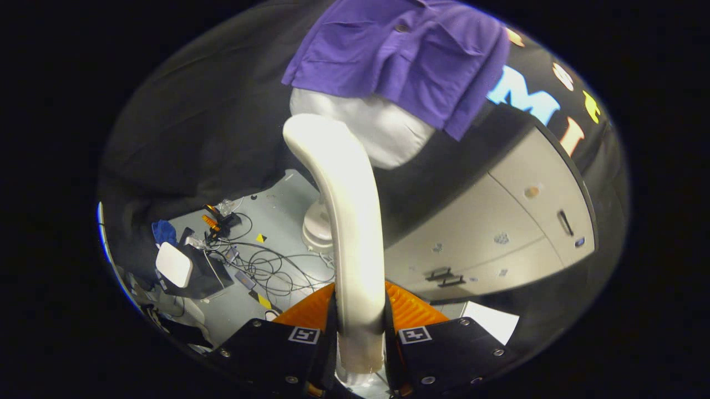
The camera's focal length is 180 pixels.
Q1. Locate the white mannequin torso and estimate the distance from the camera (mm).
A1. (x=383, y=136), 297 millimetres

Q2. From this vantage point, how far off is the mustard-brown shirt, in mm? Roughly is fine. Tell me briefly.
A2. I don't see a mustard-brown shirt.

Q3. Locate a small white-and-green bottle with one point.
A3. I can't see the small white-and-green bottle here.

